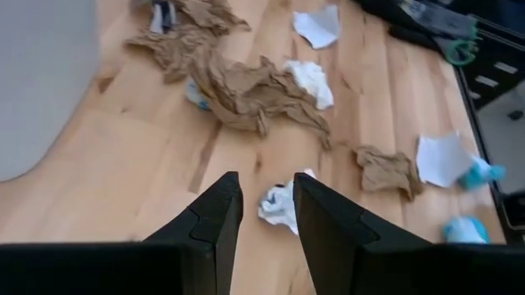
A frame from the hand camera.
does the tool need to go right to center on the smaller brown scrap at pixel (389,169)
yes

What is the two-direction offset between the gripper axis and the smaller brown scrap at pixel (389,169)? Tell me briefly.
Go 16.1 centimeters right and 9.5 centimeters down.

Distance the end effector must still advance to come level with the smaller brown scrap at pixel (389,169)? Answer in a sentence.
In the gripper's forward direction, the gap from the tips to the smaller brown scrap at pixel (389,169) measures 20.8 centimeters.

